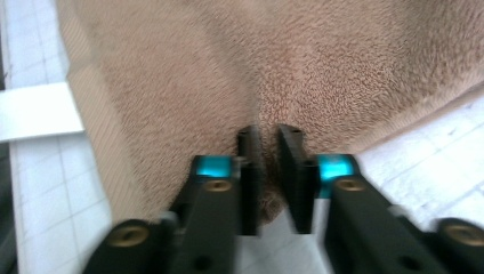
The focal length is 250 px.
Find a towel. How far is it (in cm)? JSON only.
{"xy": [274, 63], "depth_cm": 12.4}
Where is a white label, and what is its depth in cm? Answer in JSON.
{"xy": [39, 112], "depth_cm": 14.9}
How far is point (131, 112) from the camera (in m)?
0.122
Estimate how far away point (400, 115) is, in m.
0.100
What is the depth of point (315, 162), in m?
0.077
